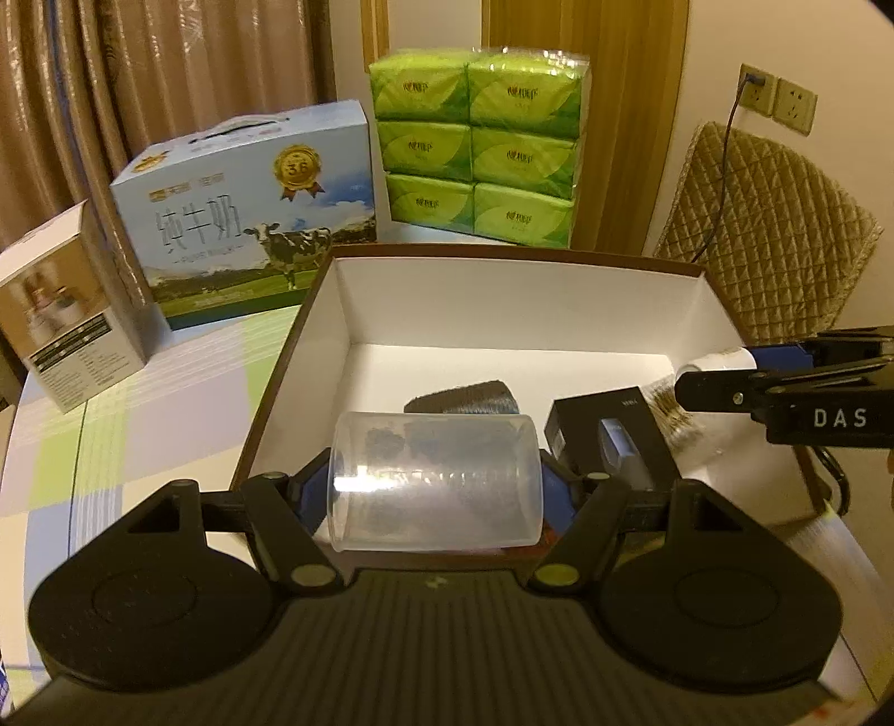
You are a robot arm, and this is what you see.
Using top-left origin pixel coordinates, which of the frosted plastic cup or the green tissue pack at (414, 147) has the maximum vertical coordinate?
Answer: the frosted plastic cup
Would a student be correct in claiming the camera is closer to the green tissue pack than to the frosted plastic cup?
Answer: no
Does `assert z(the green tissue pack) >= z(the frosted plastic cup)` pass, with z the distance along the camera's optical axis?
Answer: yes
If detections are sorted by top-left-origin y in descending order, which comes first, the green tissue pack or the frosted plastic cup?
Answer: the frosted plastic cup
